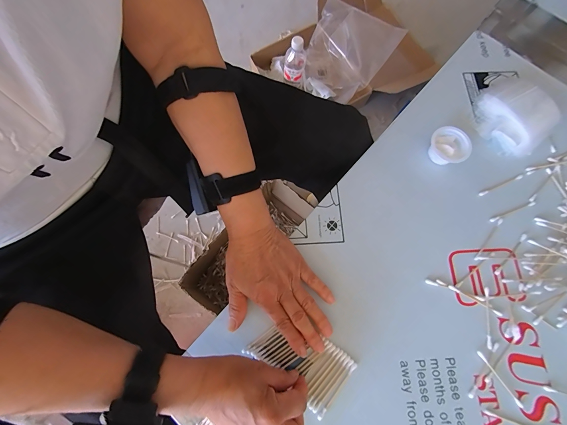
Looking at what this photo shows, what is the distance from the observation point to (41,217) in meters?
0.261

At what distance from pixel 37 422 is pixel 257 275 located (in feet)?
1.986

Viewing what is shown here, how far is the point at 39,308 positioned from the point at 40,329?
26mm

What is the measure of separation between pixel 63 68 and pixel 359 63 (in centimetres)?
87.8

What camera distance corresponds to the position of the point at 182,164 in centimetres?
35.8

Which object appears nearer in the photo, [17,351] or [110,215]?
[17,351]

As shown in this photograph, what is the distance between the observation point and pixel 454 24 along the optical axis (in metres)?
1.113

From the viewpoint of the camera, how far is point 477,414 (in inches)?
12.69

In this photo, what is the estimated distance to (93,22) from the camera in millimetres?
168

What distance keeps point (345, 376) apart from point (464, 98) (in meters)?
0.440

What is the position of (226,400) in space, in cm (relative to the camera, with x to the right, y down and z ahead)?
(-5.2, 17.1, 25.4)

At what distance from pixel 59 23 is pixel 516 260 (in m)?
0.508

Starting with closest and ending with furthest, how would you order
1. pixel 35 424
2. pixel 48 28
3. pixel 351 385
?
pixel 48 28 < pixel 351 385 < pixel 35 424

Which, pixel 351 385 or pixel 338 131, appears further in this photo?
pixel 338 131

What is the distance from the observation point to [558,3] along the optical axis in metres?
0.523

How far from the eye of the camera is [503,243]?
1.229 feet

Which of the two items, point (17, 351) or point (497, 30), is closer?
point (17, 351)

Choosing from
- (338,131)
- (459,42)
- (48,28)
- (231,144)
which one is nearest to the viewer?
(48,28)

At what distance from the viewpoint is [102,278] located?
0.336 metres

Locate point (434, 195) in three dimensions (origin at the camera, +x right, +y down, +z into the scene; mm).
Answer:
(214, -24, 396)

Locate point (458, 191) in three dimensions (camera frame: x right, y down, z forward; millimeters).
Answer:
(248, -30, 394)

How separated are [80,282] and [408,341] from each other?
39.5 cm

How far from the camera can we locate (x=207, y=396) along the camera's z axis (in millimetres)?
253
